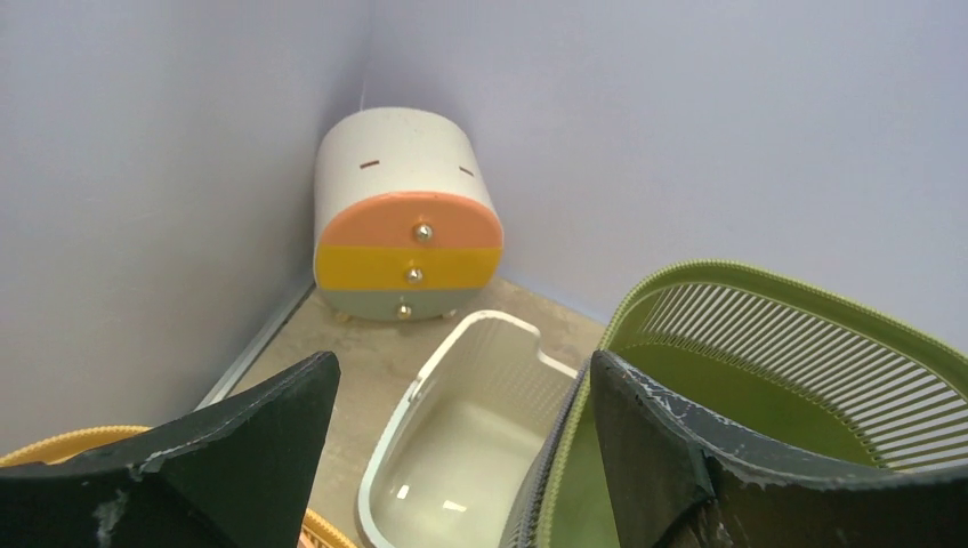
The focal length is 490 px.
The forward offset of the basket @ column 58, row 448 from the gripper's fingertips along the approach axis is 2.4 centimeters.
With respect to the fingers, the basket @ column 58, row 448 is located on the left.
